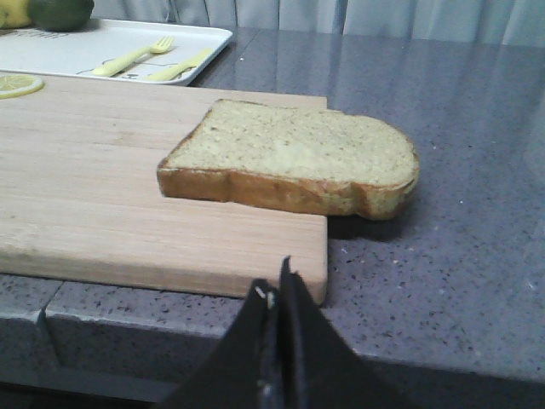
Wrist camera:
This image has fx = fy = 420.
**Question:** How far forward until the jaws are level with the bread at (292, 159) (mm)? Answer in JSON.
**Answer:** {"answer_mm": 134}

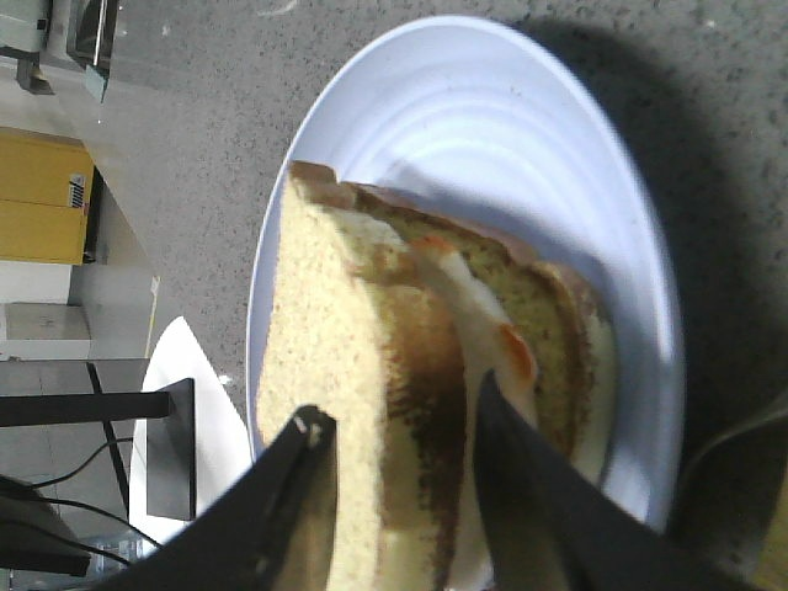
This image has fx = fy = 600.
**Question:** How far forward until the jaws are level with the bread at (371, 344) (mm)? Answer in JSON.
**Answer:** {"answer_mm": 6}

